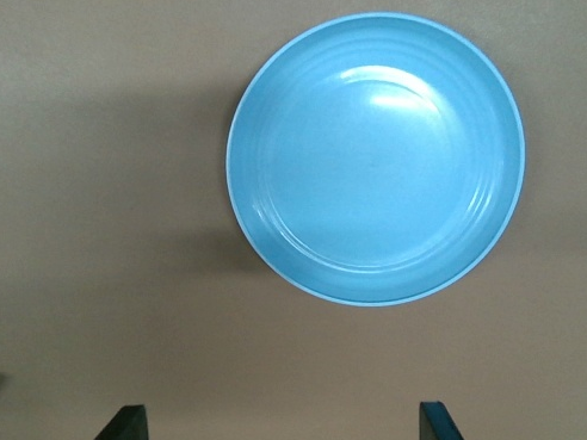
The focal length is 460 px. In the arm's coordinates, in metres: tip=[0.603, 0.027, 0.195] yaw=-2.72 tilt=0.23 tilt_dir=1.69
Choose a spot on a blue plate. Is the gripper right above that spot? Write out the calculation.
Blue plate: pixel (375, 157)
Spot straight below the gripper: (315, 236)
Error right in the image ≈ 0.042 m
Error up in the image ≈ 0.058 m
Image right, in the arm's axes = (cos(yaw), sin(yaw)) = (cos(-2.72), sin(-2.72)) = (-0.912, -0.409)
Image up, in the arm's axes = (-sin(yaw), cos(yaw)) = (0.409, -0.912)
Move = error right × image right + error up × image up = 0.042 × (-0.912, -0.409) + 0.058 × (0.409, -0.912) = (-0.015, -0.070) m
New position = tip + move = (0.603, 0.027) + (-0.015, -0.070) = (0.588, -0.043) m
Length of the move = √((-0.015)² + (-0.070)²) = 0.072 m
Lined up (within 0.02 m)? 0.072 ≥ 0.02, so no
